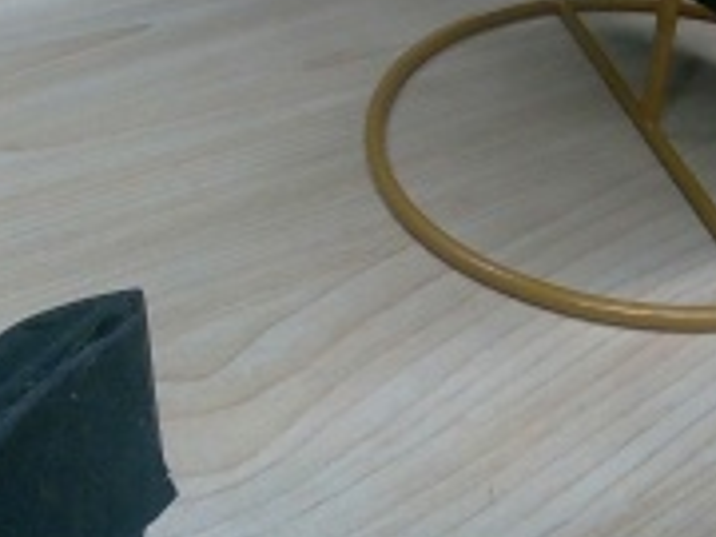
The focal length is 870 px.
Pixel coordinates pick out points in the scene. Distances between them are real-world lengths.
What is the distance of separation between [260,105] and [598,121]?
10.1cm

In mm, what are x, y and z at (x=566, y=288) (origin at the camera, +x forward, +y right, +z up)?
(194, 48, -5)

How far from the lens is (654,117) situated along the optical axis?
239mm

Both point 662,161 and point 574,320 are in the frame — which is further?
point 662,161

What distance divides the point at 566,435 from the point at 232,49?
0.606 ft

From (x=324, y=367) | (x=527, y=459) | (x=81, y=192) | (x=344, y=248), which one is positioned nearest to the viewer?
(x=527, y=459)

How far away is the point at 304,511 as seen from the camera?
163 mm

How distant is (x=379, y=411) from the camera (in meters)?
0.178

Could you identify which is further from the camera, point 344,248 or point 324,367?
point 344,248

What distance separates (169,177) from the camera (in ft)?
0.803

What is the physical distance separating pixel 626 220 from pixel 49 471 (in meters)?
0.171

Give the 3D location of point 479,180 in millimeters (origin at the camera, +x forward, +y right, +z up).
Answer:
(233, 33, 24)

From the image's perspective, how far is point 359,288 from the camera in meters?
0.206

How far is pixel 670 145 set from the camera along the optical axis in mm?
231

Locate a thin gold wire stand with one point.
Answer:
[654,165]

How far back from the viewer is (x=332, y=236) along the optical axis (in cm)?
22.1

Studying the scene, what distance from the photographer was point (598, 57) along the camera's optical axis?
0.888 ft
